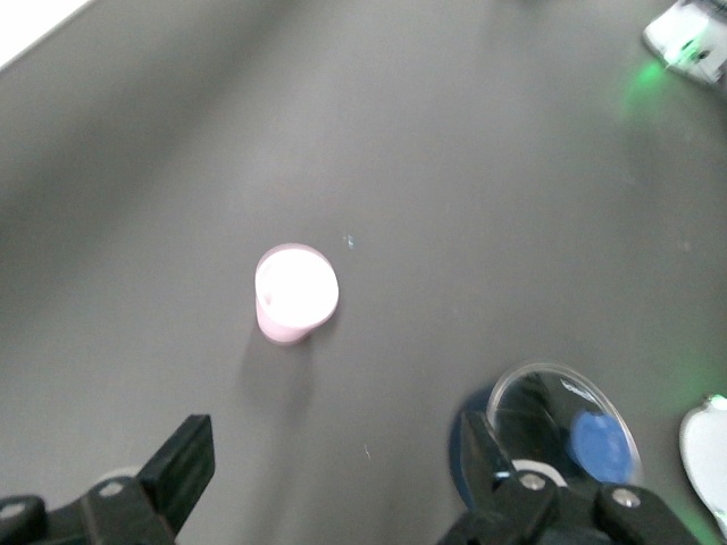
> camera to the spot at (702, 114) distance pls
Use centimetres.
It's 100.4 centimetres away.
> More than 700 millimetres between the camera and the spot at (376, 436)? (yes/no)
no
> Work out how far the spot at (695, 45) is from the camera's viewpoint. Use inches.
Depth: 40.1 inches.
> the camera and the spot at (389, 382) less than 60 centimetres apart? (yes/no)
yes
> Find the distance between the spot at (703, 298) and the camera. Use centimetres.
The camera is 71.0 centimetres from the spot at (703, 298).
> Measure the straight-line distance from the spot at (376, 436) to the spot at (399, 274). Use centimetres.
19.4 centimetres
